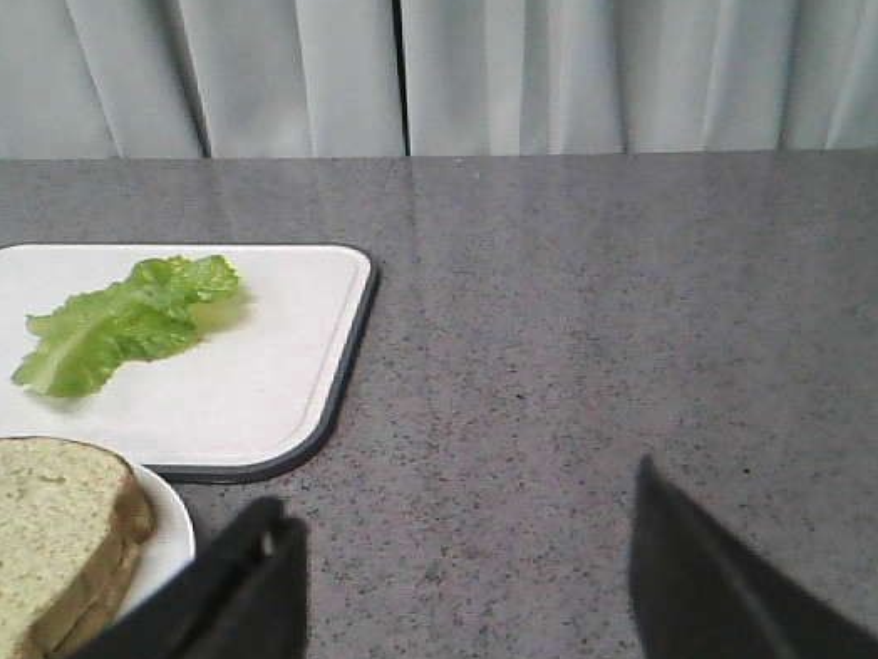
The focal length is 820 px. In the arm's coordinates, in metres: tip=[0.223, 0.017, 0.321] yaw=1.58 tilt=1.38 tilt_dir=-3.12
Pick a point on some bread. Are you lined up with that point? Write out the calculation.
Bread: pixel (34, 524)
Where the gripper would land if lowered vertically: below the picture
Offset right in the picture ≈ -0.191 m
Offset up in the picture ≈ 0.173 m
Picture right, in the arm's axes = (cos(yaw), sin(yaw)) = (cos(1.58), sin(1.58)) = (-0.009, 1.000)
Picture up, in the arm's axes = (-sin(yaw), cos(yaw)) = (-1.000, -0.009)
Move = offset right × picture right + offset up × picture up = -0.191 × (-0.009, 1.000) + 0.173 × (-1.000, -0.009) = (-0.171, -0.193) m
Goal = tip + move = (0.223, 0.017) + (-0.171, -0.193) = (0.052, -0.176) m
Length of the move = √((-0.171)² + (-0.193)²) = 0.258 m
Lined up (within 0.02 m)? 0.258 ≥ 0.02, so no
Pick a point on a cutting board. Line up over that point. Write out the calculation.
Cutting board: pixel (235, 409)
Where the gripper would land if lowered vertically: below the picture
Offset right in the picture ≈ -0.139 m
Offset up in the picture ≈ 0.290 m
Picture right, in the arm's axes = (cos(yaw), sin(yaw)) = (cos(1.58), sin(1.58)) = (-0.009, 1.000)
Picture up, in the arm's axes = (-sin(yaw), cos(yaw)) = (-1.000, -0.009)
Move = offset right × picture right + offset up × picture up = -0.139 × (-0.009, 1.000) + 0.290 × (-1.000, -0.009) = (-0.289, -0.142) m
Goal = tip + move = (0.223, 0.017) + (-0.289, -0.142) = (-0.066, -0.125) m
Length of the move = √((-0.289)² + (-0.142)²) = 0.322 m
Already lined up (within 0.02 m)? 0.322 ≥ 0.02, so no
